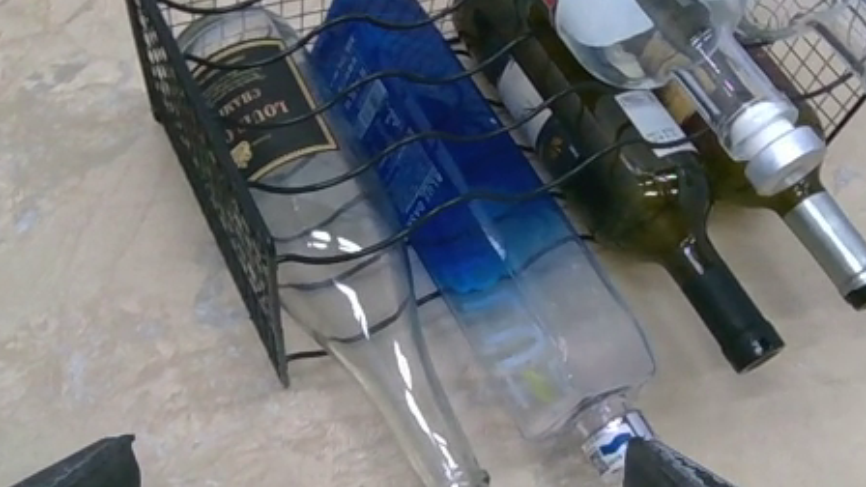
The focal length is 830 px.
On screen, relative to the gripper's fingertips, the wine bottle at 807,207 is higher.
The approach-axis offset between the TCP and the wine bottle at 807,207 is 0.288 m.
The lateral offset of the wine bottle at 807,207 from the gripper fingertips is 0.232 m right.
